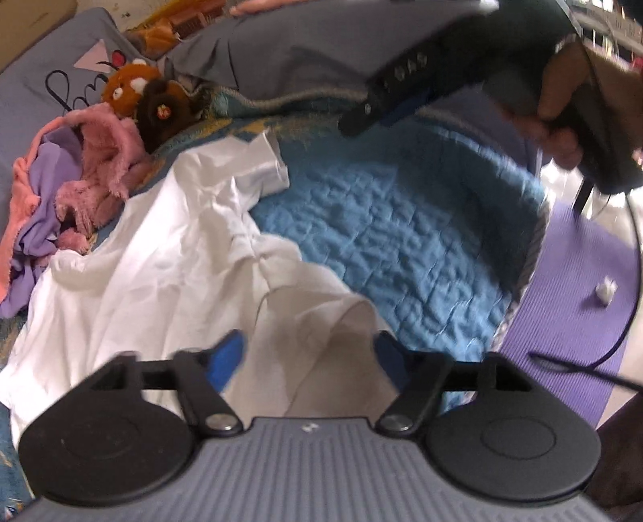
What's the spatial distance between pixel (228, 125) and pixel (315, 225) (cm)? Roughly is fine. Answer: 34 centimeters
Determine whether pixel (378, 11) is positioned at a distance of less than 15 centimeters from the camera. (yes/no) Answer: No
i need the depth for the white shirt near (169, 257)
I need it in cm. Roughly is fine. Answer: 25 centimeters
